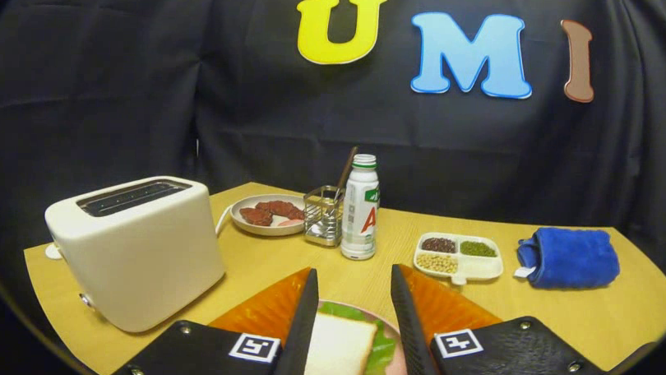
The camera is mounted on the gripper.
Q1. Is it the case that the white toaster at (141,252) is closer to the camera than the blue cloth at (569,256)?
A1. Yep

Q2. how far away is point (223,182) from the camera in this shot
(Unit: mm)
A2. Point (223,182) sits about 1067 millimetres away.

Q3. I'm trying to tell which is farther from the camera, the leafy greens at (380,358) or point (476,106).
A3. Farther: point (476,106)

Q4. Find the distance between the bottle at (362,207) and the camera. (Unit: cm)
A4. Around 42.8 centimetres.

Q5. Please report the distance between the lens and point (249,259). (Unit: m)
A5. Roughly 0.460 metres.

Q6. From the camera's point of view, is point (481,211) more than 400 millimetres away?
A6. Yep

